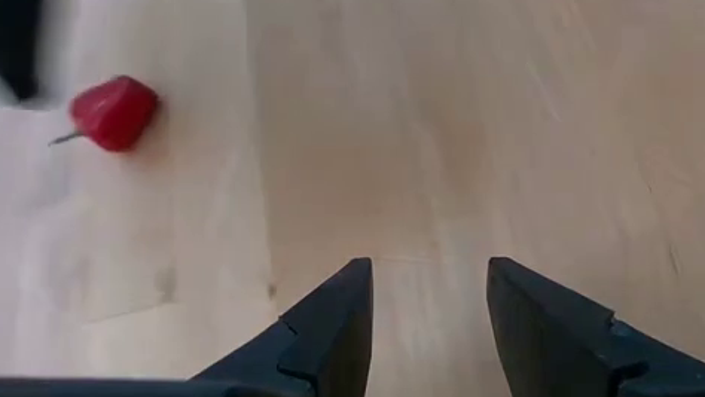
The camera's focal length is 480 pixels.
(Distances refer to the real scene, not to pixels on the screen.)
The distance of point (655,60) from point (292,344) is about 16 cm.
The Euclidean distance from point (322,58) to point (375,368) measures 13 cm.
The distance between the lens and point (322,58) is 21 cm.
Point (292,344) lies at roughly 7 cm from the camera.
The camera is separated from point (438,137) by 18 cm.
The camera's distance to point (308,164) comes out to 20 cm.
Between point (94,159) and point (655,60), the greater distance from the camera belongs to point (94,159).
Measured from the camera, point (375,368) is 17 cm away.
